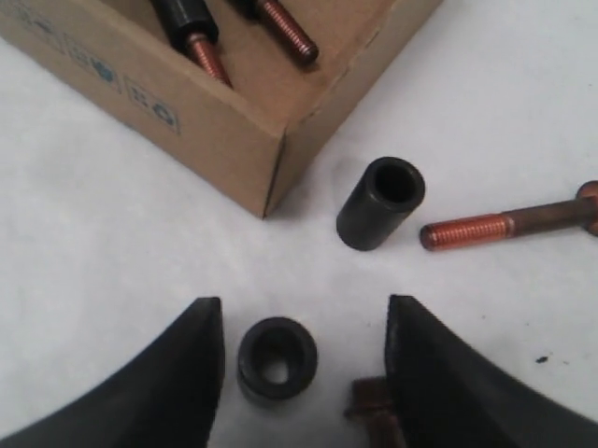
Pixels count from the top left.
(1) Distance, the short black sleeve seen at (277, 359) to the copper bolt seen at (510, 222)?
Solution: It comes to 0.092 m.
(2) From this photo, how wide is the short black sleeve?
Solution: About 0.020 m, judging by the image.
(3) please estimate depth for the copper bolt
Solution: Its depth is about 0.160 m.
